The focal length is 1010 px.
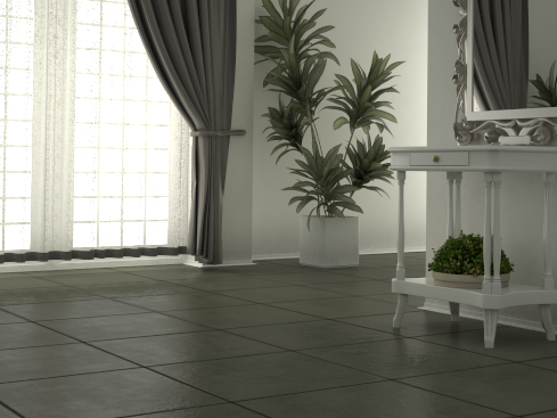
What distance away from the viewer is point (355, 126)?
7.43 m

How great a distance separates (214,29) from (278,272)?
1.71 meters

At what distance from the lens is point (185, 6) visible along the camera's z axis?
6805 mm

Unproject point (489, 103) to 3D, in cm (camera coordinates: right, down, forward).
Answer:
(97, -49, 460)

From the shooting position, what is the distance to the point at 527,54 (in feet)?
14.4

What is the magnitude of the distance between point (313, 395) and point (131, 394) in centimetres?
56

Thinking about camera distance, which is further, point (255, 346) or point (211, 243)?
point (211, 243)

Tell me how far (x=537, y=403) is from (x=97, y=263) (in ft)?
14.5

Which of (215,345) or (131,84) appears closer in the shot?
(215,345)

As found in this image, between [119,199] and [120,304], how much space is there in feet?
5.27

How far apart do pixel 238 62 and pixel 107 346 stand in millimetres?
3619

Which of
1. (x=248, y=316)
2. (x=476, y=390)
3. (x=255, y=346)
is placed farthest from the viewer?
(x=248, y=316)

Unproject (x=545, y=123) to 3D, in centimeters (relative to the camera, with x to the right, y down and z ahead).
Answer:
(118, -38, 439)

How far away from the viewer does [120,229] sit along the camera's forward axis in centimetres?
667

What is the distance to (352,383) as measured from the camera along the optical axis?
3.34 m

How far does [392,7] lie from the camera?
8323 millimetres

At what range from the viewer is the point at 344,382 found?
336 centimetres

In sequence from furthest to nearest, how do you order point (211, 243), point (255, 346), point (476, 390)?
point (211, 243) > point (255, 346) > point (476, 390)

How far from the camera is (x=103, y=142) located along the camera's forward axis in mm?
6663

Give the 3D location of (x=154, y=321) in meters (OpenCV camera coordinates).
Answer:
(-0.56, 0.51, 4.63)

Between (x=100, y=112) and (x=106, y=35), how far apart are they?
0.51 meters

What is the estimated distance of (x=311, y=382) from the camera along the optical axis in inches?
132

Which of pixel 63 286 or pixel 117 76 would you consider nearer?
pixel 63 286
